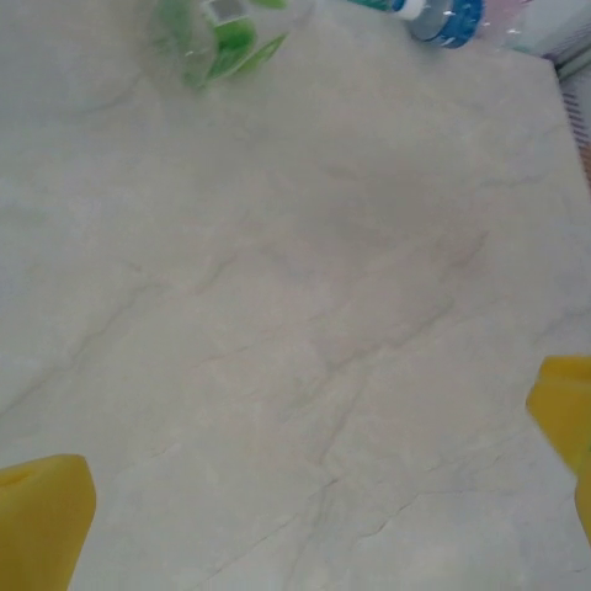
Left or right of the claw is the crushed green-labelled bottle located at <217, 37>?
left
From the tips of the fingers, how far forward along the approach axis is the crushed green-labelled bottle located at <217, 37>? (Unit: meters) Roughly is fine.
around 0.29 meters
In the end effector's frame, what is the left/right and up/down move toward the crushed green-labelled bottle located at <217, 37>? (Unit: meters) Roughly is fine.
0.07 meters left / 0.09 meters up
